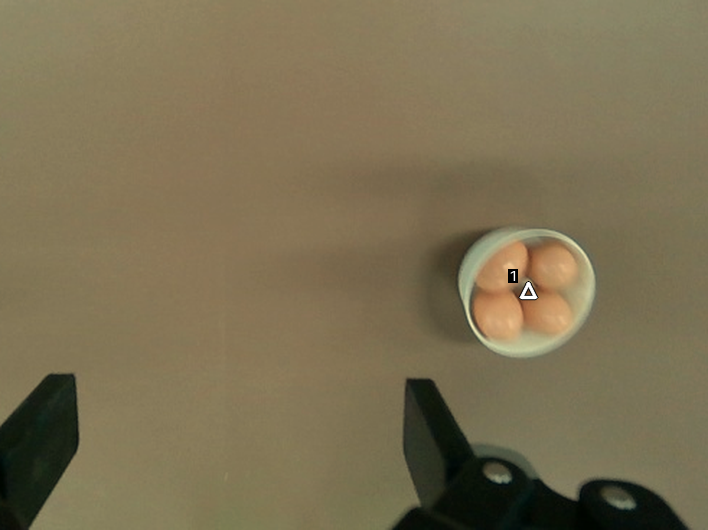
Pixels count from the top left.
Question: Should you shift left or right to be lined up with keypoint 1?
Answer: Right, as far as I can tell.

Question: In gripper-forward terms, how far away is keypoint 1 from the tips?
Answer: About 341 mm.

